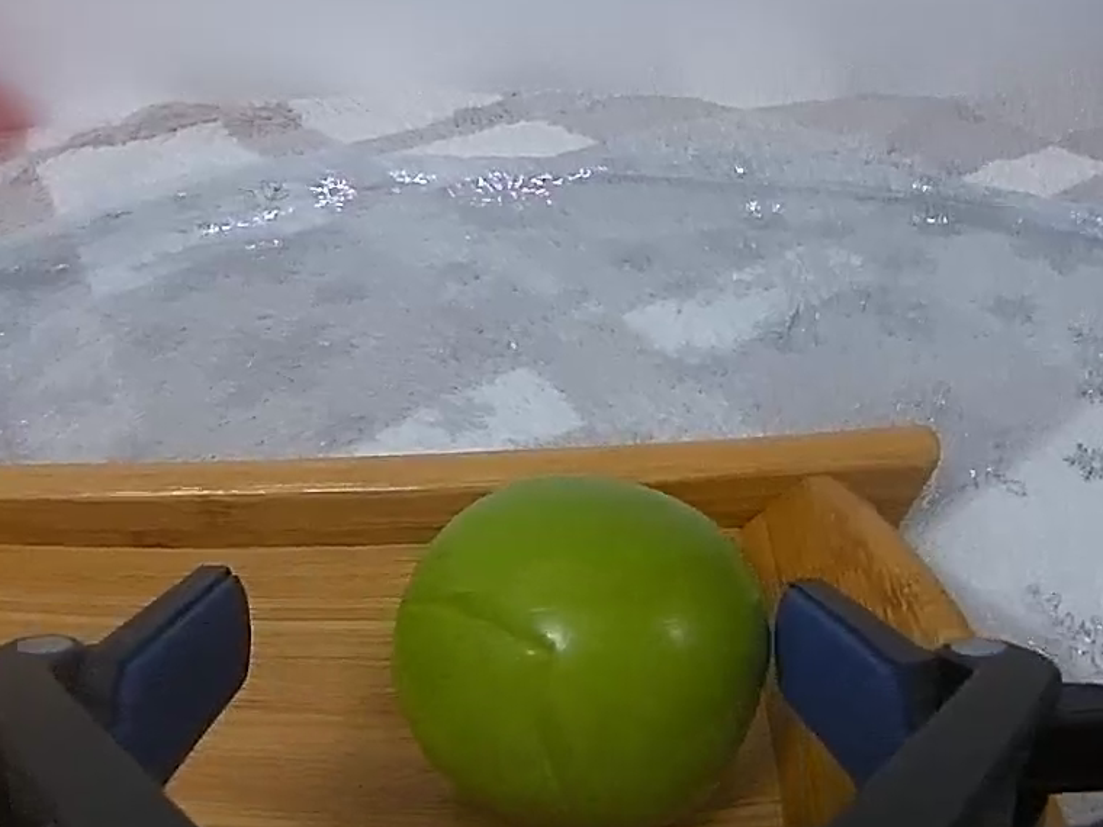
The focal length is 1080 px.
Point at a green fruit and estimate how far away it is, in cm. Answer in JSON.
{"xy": [581, 642], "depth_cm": 14.8}
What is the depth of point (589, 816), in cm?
15.5
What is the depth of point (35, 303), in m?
0.36
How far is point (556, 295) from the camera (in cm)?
33.6
